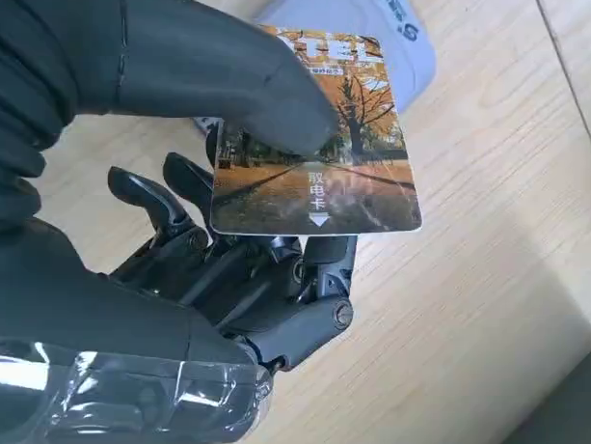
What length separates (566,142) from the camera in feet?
0.979

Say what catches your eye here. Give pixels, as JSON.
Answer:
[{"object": "card", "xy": [322, 158]}]

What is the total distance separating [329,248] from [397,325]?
19.0cm

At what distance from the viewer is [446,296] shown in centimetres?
29.9

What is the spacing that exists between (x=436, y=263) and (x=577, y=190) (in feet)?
0.448

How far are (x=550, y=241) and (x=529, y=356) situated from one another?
0.101 metres

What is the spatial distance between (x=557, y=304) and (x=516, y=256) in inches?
2.75

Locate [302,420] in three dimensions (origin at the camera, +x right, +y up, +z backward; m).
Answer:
(0.005, -0.136, -0.283)

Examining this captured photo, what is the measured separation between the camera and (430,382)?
12.28 inches

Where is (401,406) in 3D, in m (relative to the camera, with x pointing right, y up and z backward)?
(0.081, -0.140, -0.308)

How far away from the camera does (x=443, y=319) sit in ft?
0.994

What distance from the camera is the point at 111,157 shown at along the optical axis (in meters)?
0.212

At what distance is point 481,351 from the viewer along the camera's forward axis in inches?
12.65

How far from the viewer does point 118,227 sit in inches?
8.65

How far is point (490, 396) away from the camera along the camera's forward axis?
335 millimetres

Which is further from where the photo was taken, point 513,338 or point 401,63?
point 513,338

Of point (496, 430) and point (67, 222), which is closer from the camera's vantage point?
point (67, 222)

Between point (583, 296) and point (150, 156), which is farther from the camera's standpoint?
point (583, 296)
